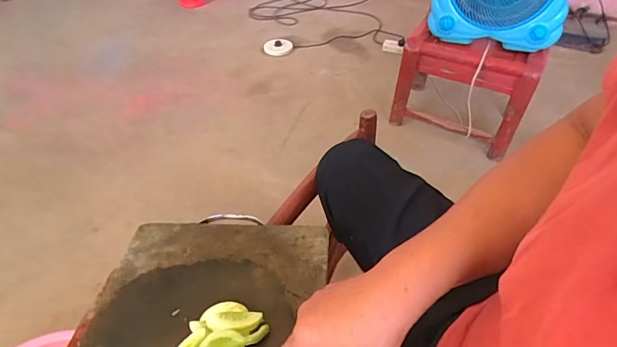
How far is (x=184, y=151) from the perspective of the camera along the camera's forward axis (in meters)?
1.249

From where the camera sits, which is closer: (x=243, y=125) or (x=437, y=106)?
(x=243, y=125)

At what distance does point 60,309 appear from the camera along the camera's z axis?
0.897 meters

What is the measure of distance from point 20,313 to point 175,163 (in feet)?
1.691

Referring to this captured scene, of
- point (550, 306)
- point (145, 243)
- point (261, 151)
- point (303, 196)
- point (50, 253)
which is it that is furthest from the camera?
point (261, 151)

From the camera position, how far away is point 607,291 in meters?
0.179

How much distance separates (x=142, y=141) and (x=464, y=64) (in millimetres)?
982

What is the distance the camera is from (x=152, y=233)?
581mm

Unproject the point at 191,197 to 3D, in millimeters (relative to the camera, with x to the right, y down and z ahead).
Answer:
(-324, 66, 1119)

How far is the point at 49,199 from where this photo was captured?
1.117 metres

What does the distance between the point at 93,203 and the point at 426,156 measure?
3.273 feet

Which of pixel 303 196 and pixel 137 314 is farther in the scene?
pixel 303 196

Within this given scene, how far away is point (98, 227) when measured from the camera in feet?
3.485

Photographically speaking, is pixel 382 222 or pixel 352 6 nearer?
pixel 382 222

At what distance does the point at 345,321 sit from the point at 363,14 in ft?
6.199

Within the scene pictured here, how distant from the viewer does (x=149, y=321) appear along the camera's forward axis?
0.483 m

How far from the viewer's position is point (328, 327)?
1.055 ft

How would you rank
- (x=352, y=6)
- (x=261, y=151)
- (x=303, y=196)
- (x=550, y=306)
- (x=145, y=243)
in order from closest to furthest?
(x=550, y=306)
(x=145, y=243)
(x=303, y=196)
(x=261, y=151)
(x=352, y=6)

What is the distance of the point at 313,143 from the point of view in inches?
50.82

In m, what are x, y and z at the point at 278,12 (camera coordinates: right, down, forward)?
(-0.145, -0.789, 1.954)

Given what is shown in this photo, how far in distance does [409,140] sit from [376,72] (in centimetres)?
39.4

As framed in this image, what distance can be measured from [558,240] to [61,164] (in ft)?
4.278

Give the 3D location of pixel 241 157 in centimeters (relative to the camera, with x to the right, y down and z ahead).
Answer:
(-20.5, -5.1, 124.3)
